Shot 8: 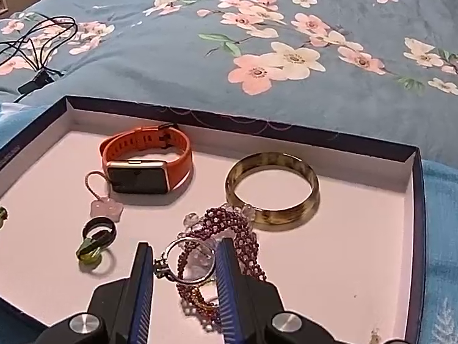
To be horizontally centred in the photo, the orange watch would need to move right.
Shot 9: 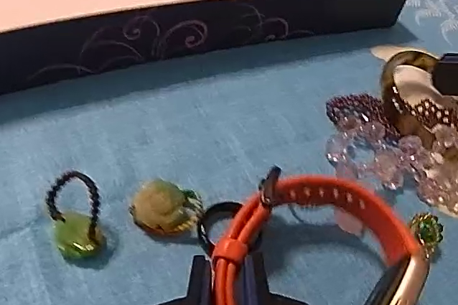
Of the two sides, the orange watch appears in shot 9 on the right.
